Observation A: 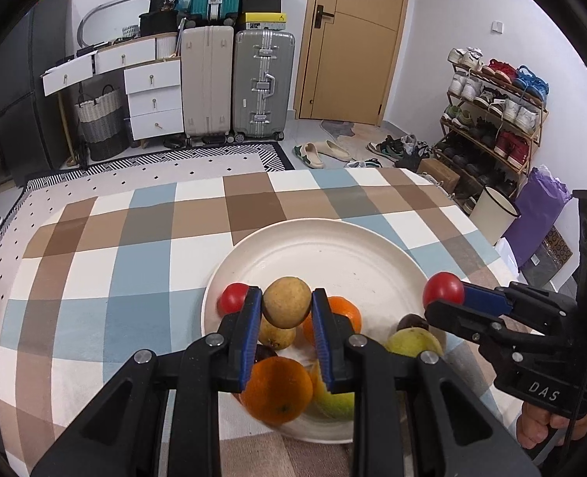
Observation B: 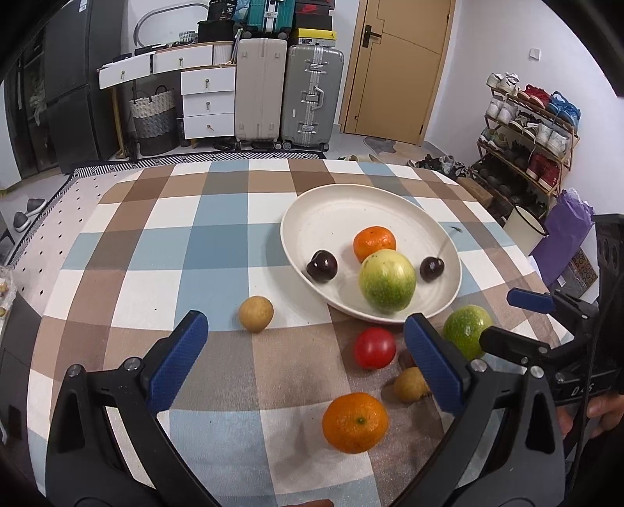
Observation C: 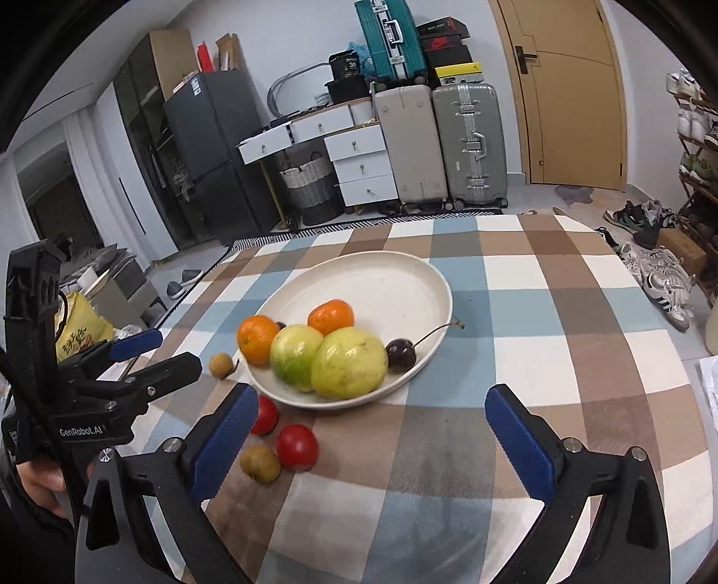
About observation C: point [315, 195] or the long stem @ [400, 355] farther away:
Point [315, 195].
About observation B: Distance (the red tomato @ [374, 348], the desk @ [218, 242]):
21cm.
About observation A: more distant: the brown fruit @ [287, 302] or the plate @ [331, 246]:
The plate.
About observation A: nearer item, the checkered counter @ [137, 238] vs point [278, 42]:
The checkered counter @ [137, 238].
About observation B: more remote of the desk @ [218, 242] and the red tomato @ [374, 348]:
The desk.
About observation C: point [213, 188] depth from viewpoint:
223cm.
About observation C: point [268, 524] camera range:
15cm.
